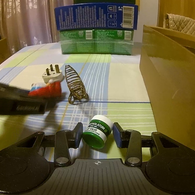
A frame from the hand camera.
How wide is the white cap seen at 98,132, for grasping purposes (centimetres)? 2.5
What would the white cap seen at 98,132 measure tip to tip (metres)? 0.038
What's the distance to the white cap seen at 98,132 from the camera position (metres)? 0.122
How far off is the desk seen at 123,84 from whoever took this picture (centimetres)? 27.3
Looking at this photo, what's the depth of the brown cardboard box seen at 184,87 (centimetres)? 9.8
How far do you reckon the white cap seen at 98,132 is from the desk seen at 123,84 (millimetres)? 174
